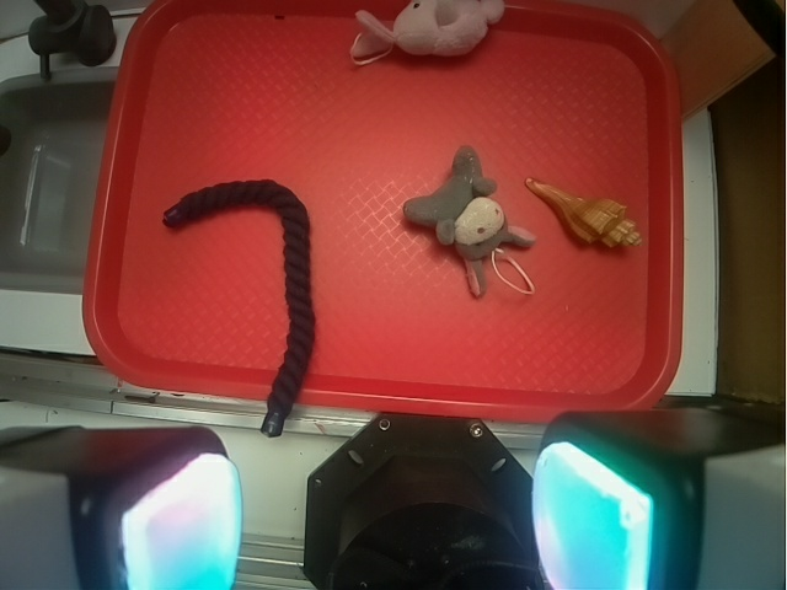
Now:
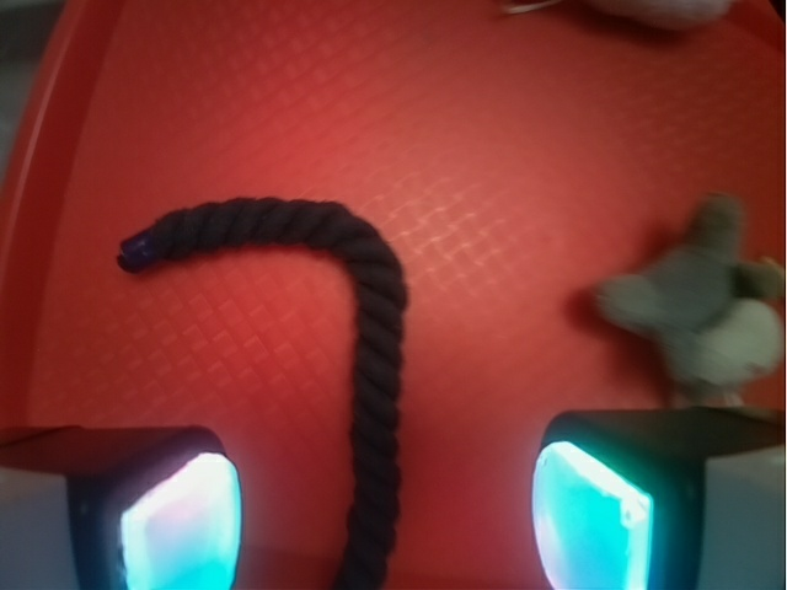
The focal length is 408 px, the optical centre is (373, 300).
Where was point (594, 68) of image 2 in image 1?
[410, 87]
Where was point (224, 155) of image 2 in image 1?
[212, 163]
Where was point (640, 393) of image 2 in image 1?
[449, 265]
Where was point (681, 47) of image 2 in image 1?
[468, 62]
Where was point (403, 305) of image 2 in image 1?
[308, 229]
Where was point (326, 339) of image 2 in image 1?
[272, 252]
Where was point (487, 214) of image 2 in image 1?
[352, 177]
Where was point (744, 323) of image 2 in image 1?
[472, 208]
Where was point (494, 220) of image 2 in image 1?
[357, 180]
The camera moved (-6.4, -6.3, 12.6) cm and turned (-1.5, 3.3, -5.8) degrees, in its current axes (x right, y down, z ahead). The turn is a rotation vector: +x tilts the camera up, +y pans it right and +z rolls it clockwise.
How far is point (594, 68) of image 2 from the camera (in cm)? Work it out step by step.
In image 1: (410, 87)
Lens distortion: too large to triangulate
Depth by eye ≈ 15.7 cm
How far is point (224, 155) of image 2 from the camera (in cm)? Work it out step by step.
In image 1: (212, 163)
Lens distortion: small
With the camera's turn undone = (212, 163) rotated by (1.5, -3.3, 5.8) degrees = (198, 130)
Shift in x = 198 - 224 = -26 px
Pixels from centre = 198 - 373 = -175 px
Depth = (focal length * move right - pixels from centre * move ahead) / shift = (408 * (-6.4) - (-175) * 12.6) / (-26) = (-2611.2 - (-2205)) / (-26) = -406.2 / (-26) = 15.6 cm
